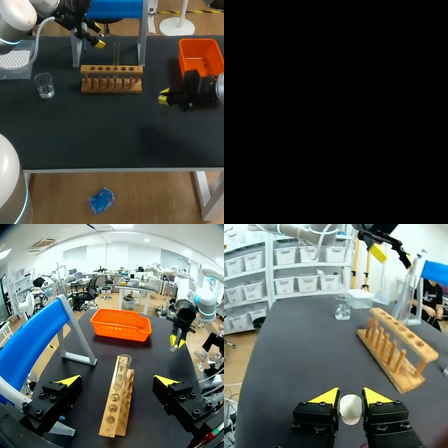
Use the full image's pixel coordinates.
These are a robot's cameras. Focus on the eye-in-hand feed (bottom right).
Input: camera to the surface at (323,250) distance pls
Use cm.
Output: 166.8 centimetres
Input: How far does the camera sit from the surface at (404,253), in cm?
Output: 27.2 centimetres
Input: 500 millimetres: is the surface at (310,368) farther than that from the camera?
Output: No
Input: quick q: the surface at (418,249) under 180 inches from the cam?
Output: Yes
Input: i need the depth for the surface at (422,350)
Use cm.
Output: 21.5 centimetres
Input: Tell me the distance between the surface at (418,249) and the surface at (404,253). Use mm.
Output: 3276 millimetres
